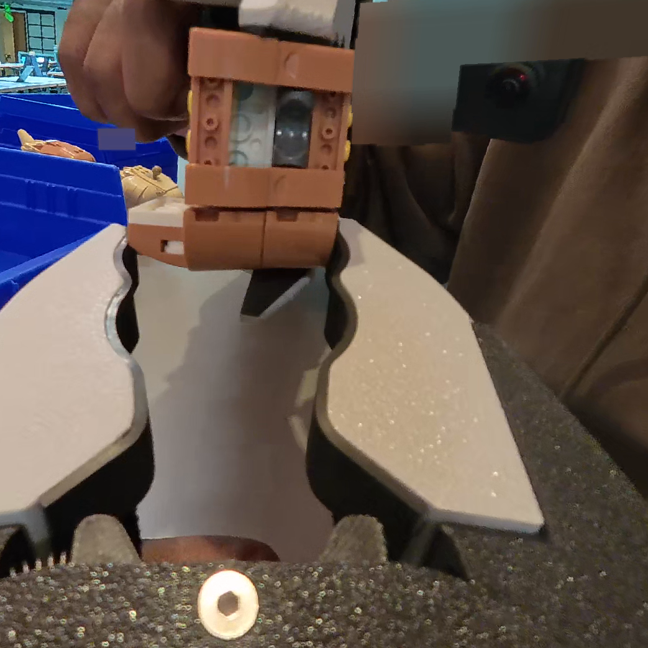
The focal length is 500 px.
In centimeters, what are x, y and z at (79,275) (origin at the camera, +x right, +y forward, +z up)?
(-5.2, 9.7, 1.0)

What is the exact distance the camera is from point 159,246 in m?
0.11

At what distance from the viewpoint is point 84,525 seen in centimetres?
5.9

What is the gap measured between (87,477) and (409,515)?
0.04 m

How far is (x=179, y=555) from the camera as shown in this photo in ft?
0.68

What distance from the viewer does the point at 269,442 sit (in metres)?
0.28

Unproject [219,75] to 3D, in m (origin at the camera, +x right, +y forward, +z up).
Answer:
(-0.021, 0.090, 0.048)

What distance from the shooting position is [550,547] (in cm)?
6.8

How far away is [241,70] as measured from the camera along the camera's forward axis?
9.1 cm

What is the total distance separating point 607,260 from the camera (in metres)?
0.29

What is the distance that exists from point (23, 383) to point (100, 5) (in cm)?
15.9

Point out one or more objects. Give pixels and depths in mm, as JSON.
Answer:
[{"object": "brown lego model", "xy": [266, 118], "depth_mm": 99}]

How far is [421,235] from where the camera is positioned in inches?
16.35
